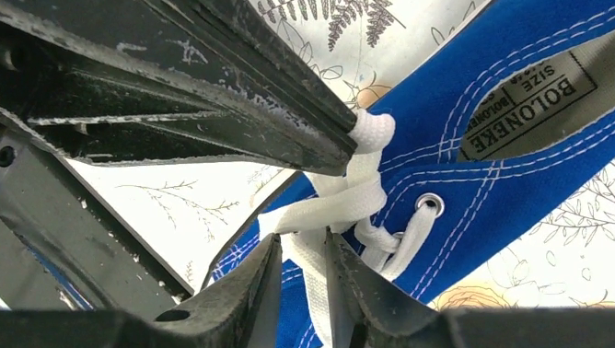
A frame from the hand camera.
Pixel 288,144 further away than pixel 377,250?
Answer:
no
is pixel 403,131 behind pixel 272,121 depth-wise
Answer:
yes
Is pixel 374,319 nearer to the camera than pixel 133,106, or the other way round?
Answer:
Should be pixel 374,319.
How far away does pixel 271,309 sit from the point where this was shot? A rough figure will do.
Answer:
The depth is 11 cm.
